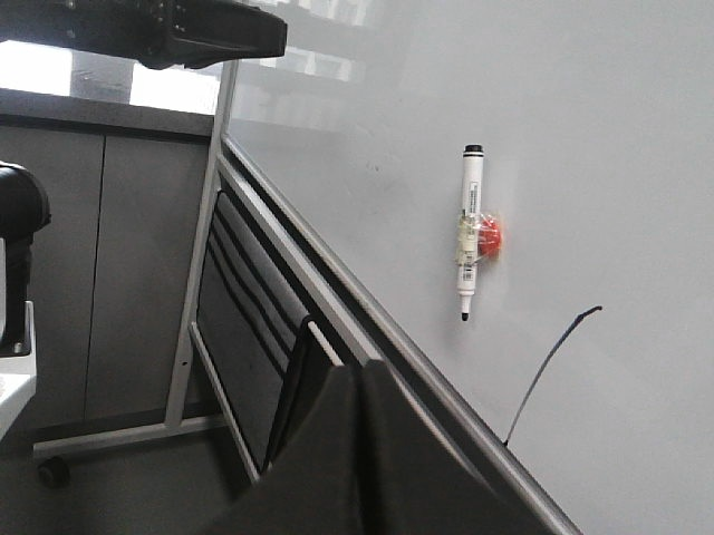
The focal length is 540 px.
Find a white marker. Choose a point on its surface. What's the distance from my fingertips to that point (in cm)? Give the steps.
Where the fingertips would meet: at (364, 403), depth ≈ 11.7 cm
White marker: at (466, 259), depth ≈ 41.6 cm
Ahead = object depth - fingertip depth = 41.6 - 11.7 = 29.9 cm
Right of the fingertips ≈ 8.0 cm
Down from the fingertips ≈ -2.9 cm
Distance = sqrt(ahead^2 + right^2 + down^2) = sqrt(29.9^2 + 8.0^2 + (-2.9)^2) = 31.1 cm
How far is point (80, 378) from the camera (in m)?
1.132
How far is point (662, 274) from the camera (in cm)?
31.4
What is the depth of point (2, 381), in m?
0.467
